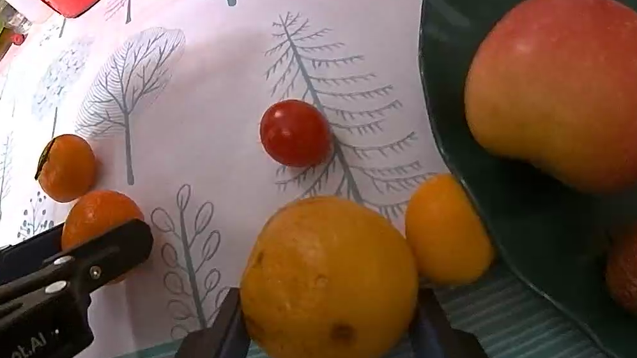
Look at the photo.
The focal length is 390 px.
If a person carried the cherry tomato at <294, 129> to the large peach-red fruit at <571, 89>, would they be moving it farther from the camera or closer to the camera?
=> closer
Is the cherry tomato at <294, 129> narrower than a width of 5 centimetres? Return a boolean.
=> True
The big yellow fruit at <330, 275> is fixed. To meet it, should the cherry tomato at <294, 129> go farther from the camera or closer to the camera? Reply with one of those two words.
=> closer
